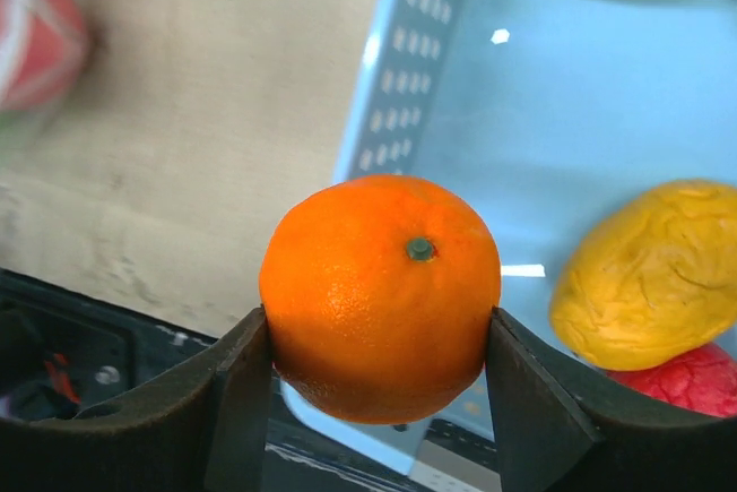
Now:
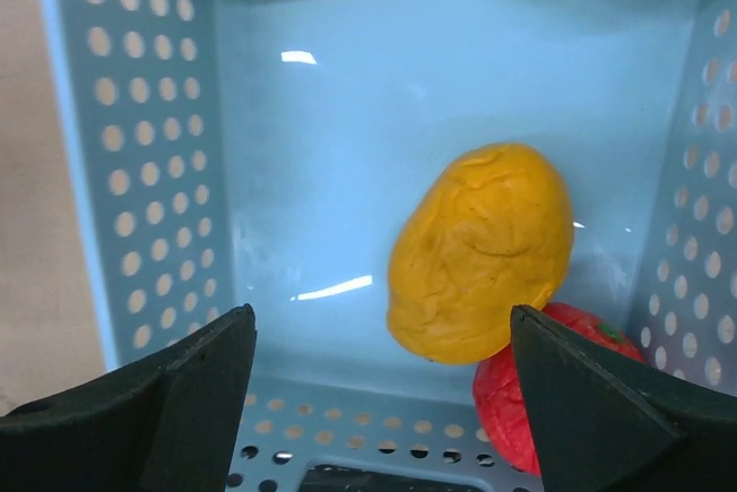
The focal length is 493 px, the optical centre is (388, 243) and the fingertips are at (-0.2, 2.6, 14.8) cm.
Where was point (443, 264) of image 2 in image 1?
[640, 277]
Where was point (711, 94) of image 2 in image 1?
out of view
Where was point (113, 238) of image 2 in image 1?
[356, 169]
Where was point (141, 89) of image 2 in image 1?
[413, 42]
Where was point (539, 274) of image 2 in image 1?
[724, 311]
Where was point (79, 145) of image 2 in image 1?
[371, 81]
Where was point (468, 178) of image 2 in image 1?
[684, 206]
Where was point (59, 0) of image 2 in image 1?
out of view
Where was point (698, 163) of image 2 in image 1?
out of view
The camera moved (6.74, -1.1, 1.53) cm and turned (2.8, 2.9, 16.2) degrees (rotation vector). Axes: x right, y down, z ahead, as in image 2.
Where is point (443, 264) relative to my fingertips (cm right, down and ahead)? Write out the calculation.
In image 1: (640, 277)
Lens distortion: small
Without the rotation = (640, 277) rotated by (-2.8, -2.9, -16.2) degrees = (613, 233)
Disparity in x = 613 - 443 = 170 px
Pixels from centre = 613 - 388 = 225 px
Depth = (focal length * move right - pixels from centre * move ahead) / disparity = (493 * 6.74 - 225 * 1.53) / 170 = (3322.82 - 344.25) / 170 = 2978.57 / 170 = 17.5 cm
Right of the camera = (x - centre x) * depth / focal length = (443 - 388) * 17.5 / 493 = 2.0 cm
Down from the camera = (y - centre y) * depth / focal length = (264 - 243) * 17.5 / 493 = 0.7 cm
Offset = (right, down, depth) - fingertips = (2.0, 0.7, 17.5) - (-0.2, 2.6, 14.8) = (2.2, -1.9, 2.7) cm
Would the fingertips close on that exact spot? no
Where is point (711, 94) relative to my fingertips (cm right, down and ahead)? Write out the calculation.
In image 1: out of view, so can't triangulate
Depth by eye: about 16.8 cm
Right of the camera: about 11.2 cm
Down from the camera: about -5.1 cm
Offset = (right, down, depth) - fingertips = (11.2, -5.1, 16.8) - (-0.2, 2.6, 14.8) = (11.4, -7.7, 2.0) cm
Would the fingertips close on that exact spot? no
